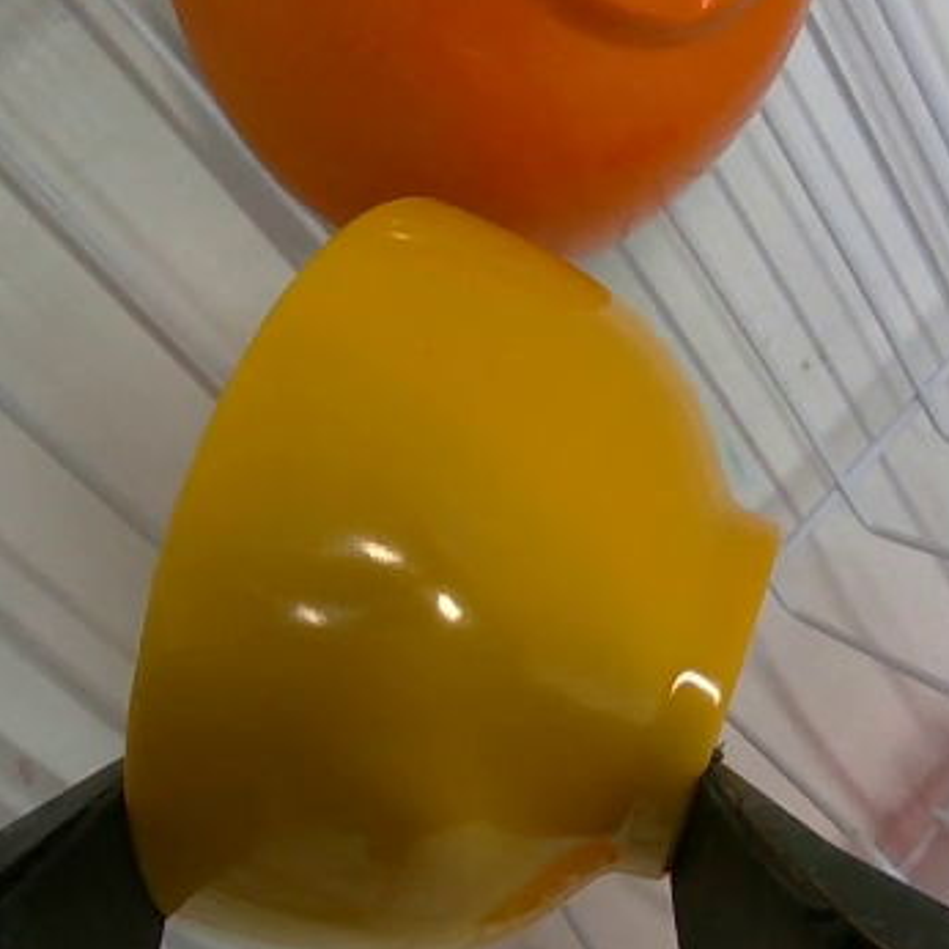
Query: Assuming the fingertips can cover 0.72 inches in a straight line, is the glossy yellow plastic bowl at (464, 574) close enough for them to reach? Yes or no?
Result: No
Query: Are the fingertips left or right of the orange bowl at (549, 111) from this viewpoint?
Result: Left
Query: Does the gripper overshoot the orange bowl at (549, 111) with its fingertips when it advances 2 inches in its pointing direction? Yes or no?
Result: No
